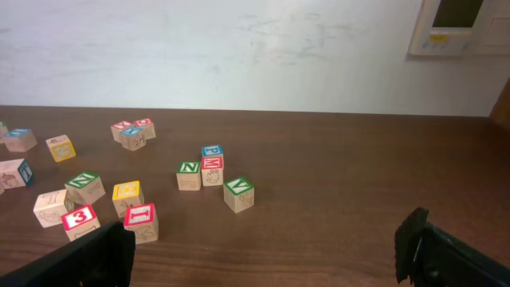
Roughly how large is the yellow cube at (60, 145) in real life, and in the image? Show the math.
Actual size: about 4.0 cm
Opposite edges: (57, 137), (65, 159)
Apparent size = sqrt((65 - 57)^2 + (159 - 137)^2) = 23 px
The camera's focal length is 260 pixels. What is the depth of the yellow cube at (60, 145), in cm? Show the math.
Depth = focal length * actual size / apparent size = 260 * 4.0 / 23 = 45.2 cm
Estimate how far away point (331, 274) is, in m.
0.264
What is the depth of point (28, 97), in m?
0.623
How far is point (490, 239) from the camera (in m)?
0.306
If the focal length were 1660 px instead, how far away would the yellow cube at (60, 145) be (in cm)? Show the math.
Depth = focal length * actual size / apparent size = 1660 * 4.0 / 23 = 288.7 cm
